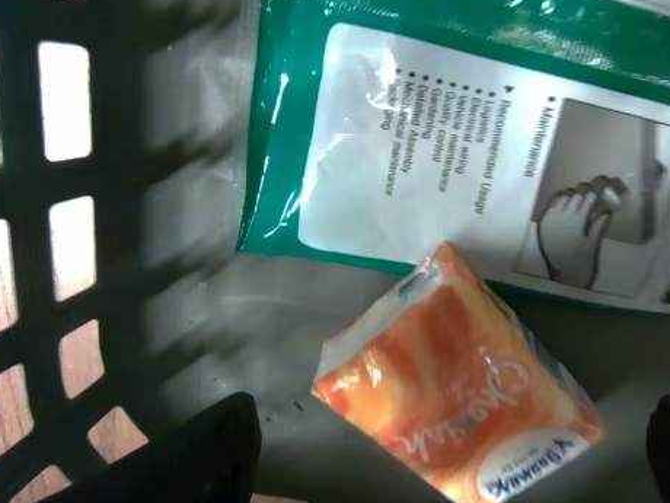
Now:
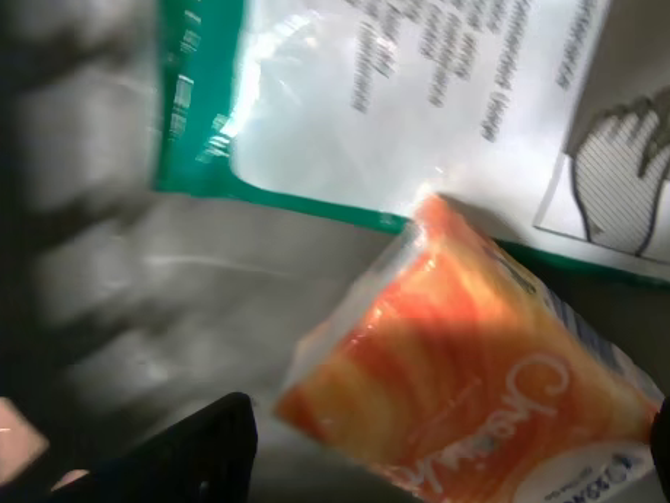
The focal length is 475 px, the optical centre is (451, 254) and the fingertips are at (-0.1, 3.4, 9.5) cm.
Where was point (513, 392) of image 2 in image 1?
[490, 387]
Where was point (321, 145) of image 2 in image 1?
[360, 218]
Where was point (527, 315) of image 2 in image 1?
[504, 332]
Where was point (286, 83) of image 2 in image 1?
[337, 178]
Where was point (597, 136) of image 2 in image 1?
[554, 208]
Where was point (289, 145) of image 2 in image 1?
[337, 219]
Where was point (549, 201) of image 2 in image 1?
[523, 253]
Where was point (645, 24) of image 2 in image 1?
[582, 135]
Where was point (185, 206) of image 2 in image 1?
[253, 262]
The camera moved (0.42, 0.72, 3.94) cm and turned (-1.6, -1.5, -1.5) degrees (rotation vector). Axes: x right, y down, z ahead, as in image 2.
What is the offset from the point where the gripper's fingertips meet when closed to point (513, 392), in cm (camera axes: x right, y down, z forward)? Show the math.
Same point in image 1: (490, 387)
Lens distortion: small, but the shift is too small to rely on once the turn is undone
Depth by eye: about 8.5 cm
Right of the camera = (x - centre x) * depth / focal length = (513 - 451) * 8.5 / 475 = 1.1 cm
Down from the camera = (y - centre y) * depth / focal length = (392 - 254) * 8.5 / 475 = 2.5 cm
Offset = (right, down, depth) - fingertips = (1.1, 2.5, 8.5) - (-0.1, 3.4, 9.5) = (1.2, -0.9, -1.0) cm
Between the fingers? maybe
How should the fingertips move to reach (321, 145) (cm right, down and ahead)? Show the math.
Same point in image 1: (360, 218)
Lens distortion: small
With the camera's turn undone = (360, 218) rotated by (1.6, 1.5, 1.5) degrees = (374, 203)
Disparity in y = 203 - 145 = 58 px
Pixels from centre = 203 - 254 = -51 px
Depth = (focal length * move down - pixels from centre * move ahead) / disparity = (475 * 0.72 - (-51) * 3.94) / 58 = (342 - (-200.94)) / 58 = 542.94 / 58 = 9.4 cm
Right of the camera = (x - centre x) * depth / focal length = (321 - 451) * 9.4 / 475 = -2.6 cm
Down from the camera = (y - centre y) * depth / focal length = (145 - 254) * 9.4 / 475 = -2.2 cm
Offset = (right, down, depth) - fingertips = (-2.6, -2.2, 9.4) - (-0.1, 3.4, 9.5) = (-2.5, -5.6, -0.1) cm
Between the fingers? no
